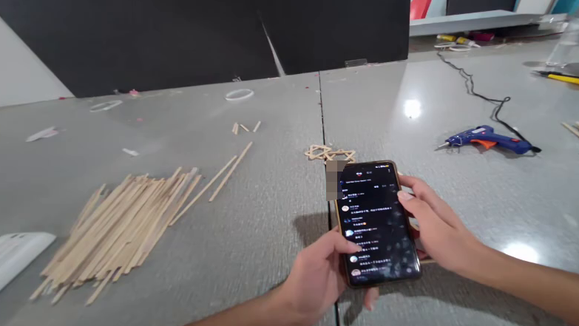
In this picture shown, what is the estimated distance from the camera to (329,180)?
294mm

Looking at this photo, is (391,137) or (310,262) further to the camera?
(391,137)

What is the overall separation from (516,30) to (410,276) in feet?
4.270

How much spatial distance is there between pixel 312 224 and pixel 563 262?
0.313m

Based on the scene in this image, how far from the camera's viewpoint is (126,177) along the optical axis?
0.594 m

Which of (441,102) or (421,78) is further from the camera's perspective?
(421,78)

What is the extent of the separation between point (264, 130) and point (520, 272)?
54.6cm

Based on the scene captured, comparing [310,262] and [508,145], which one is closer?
[310,262]

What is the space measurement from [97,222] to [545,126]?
834 mm

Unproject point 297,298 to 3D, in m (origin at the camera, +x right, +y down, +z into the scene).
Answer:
(0.010, 0.154, 0.228)

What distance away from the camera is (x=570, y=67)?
0.485 metres

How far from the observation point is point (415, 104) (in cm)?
53.0

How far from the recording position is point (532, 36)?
2.280ft

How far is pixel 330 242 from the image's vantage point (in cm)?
23.5

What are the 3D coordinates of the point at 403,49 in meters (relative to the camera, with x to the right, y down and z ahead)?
(0.386, -0.523, 0.727)

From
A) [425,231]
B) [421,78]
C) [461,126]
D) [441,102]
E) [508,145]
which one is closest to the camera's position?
[425,231]

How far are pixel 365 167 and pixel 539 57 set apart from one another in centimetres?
89.2

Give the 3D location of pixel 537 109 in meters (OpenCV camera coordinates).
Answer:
(0.551, -0.157, 0.408)

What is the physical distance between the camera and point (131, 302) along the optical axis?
37.4 centimetres

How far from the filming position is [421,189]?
0.246 meters

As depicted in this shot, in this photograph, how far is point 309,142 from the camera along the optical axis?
52.3 cm

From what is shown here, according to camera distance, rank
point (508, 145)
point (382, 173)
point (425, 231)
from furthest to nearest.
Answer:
point (508, 145), point (382, 173), point (425, 231)

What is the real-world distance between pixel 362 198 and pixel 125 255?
0.351m
